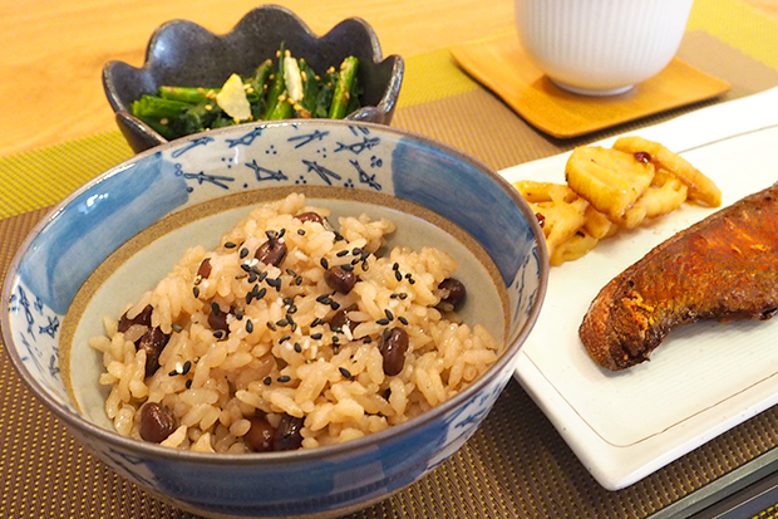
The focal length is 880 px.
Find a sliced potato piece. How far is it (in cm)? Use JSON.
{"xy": [674, 167], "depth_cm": 30.7}
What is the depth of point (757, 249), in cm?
27.0
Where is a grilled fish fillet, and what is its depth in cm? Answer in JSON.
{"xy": [742, 267], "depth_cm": 26.5}
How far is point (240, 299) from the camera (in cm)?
21.9
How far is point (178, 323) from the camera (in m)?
0.22
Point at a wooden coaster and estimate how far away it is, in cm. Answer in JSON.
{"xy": [574, 107], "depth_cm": 37.4}
